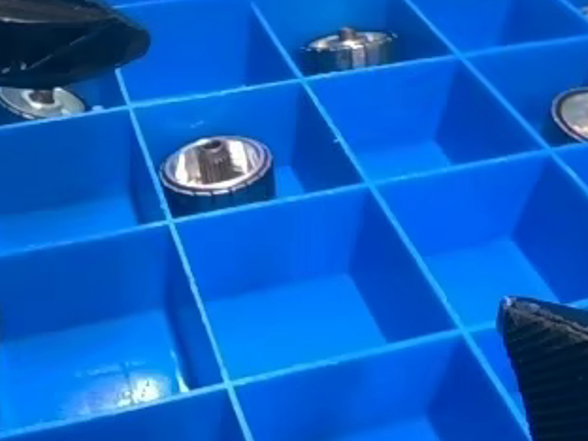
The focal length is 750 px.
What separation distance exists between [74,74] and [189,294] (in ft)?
0.213

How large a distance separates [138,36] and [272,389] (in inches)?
3.88

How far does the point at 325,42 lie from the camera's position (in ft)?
0.918

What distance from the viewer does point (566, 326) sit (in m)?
0.094

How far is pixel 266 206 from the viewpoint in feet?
0.665

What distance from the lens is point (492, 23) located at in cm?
31.5

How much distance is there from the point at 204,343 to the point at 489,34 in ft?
0.647

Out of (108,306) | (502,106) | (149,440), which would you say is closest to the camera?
(149,440)

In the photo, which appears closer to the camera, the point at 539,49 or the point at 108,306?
the point at 108,306

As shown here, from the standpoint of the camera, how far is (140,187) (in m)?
0.226

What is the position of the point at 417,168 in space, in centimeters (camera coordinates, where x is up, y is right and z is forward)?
(1.8, 4.1, 26.9)

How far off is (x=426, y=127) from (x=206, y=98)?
0.085 m

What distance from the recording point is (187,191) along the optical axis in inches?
8.63

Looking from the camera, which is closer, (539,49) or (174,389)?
(174,389)

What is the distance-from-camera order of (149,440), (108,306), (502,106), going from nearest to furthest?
(149,440) → (108,306) → (502,106)

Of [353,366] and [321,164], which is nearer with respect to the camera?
[353,366]

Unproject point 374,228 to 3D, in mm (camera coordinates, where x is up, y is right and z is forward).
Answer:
(-2, 21, 214)

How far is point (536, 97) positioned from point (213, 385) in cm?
17.8

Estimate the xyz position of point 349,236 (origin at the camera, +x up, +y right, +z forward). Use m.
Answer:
(-0.005, 0.015, 0.222)

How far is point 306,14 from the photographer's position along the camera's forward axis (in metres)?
0.278

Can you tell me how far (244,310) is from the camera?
0.220 m

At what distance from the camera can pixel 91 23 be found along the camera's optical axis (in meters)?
0.181
